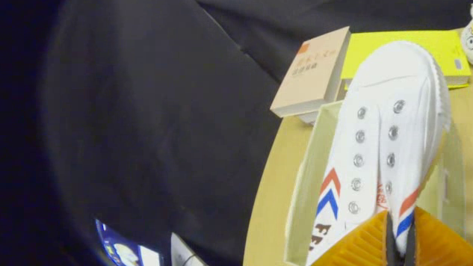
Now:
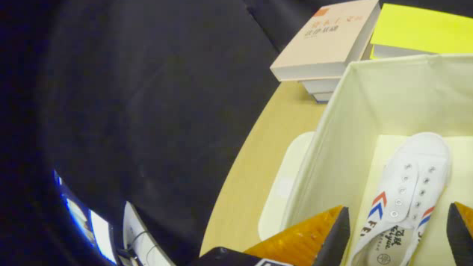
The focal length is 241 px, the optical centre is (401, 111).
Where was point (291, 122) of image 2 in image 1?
[297, 149]
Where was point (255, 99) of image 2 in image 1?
[266, 133]
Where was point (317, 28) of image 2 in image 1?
[302, 66]
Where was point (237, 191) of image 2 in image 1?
[266, 208]
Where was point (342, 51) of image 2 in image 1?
[321, 88]
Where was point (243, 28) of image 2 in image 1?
[242, 68]
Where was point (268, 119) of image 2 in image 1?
[281, 146]
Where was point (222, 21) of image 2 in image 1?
[221, 65]
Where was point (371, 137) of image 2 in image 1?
hidden
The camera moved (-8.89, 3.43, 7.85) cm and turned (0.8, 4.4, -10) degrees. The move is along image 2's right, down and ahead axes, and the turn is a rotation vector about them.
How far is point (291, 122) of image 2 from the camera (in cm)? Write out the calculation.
Match in image 1: (297, 149)
Lens distortion: too large to triangulate
Depth by eye ~ 47.8 cm
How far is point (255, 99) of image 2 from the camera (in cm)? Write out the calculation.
Match in image 1: (266, 133)
Lens distortion: too large to triangulate
Depth by eye ~ 75.6 cm
